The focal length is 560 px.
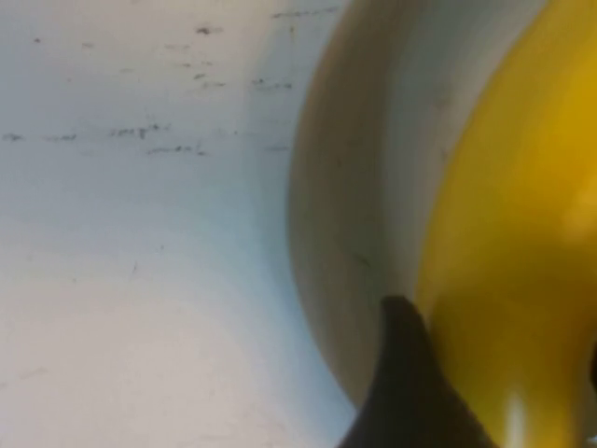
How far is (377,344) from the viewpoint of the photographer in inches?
6.35

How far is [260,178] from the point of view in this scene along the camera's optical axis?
15.6cm

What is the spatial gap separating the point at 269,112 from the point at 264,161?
1.3 centimetres

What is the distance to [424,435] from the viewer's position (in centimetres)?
6.7

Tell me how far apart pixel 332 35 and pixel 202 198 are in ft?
0.19

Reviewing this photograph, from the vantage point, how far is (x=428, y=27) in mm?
150

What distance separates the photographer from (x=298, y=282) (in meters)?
0.16

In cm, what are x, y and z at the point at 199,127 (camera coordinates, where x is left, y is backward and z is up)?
(2.7, -15.5, 3.0)

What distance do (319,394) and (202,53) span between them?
102 mm

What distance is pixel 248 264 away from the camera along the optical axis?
16.3 cm

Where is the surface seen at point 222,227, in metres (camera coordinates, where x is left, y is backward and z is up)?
(0.021, -0.162, 0.003)

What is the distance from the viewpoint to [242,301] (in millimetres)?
165

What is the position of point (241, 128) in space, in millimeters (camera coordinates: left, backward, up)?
(15, -153, 29)

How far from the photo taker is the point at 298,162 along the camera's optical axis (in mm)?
158

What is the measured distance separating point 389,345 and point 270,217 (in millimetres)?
72

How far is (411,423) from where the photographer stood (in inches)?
2.77
